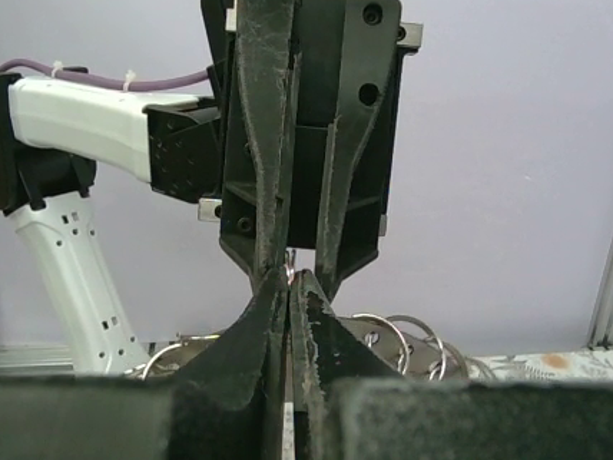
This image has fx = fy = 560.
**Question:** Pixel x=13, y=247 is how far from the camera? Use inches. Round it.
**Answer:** 31 inches

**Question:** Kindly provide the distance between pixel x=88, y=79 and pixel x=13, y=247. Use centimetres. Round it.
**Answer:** 45 centimetres

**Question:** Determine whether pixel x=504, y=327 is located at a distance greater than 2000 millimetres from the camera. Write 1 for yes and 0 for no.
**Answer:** 0

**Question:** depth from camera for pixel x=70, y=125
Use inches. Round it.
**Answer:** 17 inches

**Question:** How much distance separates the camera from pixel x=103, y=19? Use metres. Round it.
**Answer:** 0.69 metres

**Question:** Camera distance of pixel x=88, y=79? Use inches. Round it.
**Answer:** 17 inches

